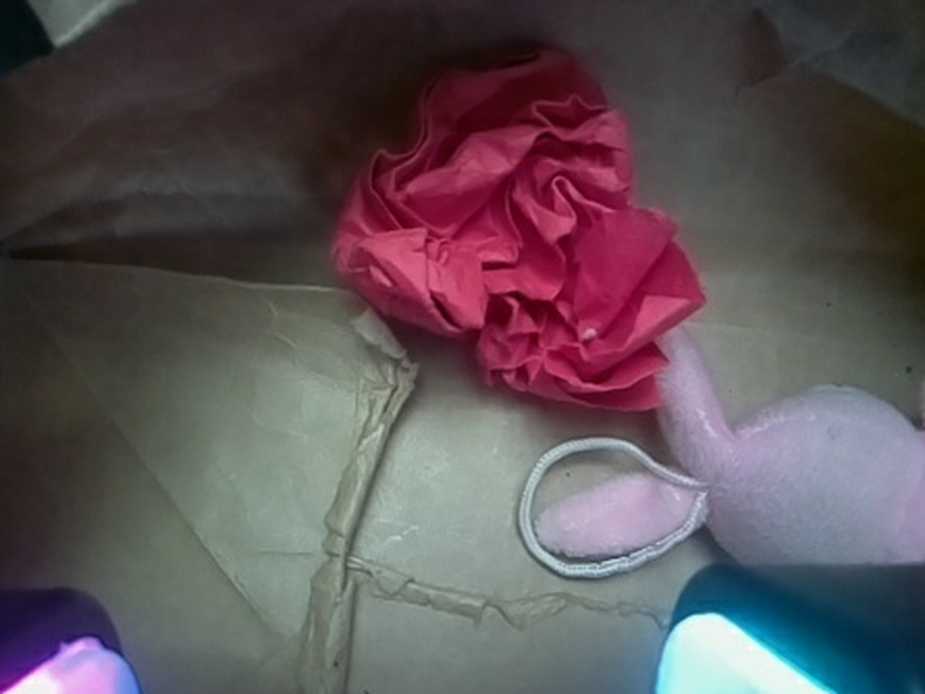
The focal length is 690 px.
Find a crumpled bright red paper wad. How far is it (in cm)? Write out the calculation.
Position in the image: (518, 229)
Opposite edges: (411, 143), (685, 317)
Apparent size = sqrt((685 - 411)^2 + (317 - 143)^2) = 325 px
Physical size ≈ 5.2 cm
Depth = focal length * physical size / apparent size = 690 * 5.2 / 325 = 11.0 cm
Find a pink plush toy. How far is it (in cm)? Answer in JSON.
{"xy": [834, 478], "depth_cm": 10.6}
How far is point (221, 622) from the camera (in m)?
0.133
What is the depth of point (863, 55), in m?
0.106
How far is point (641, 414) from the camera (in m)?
0.135
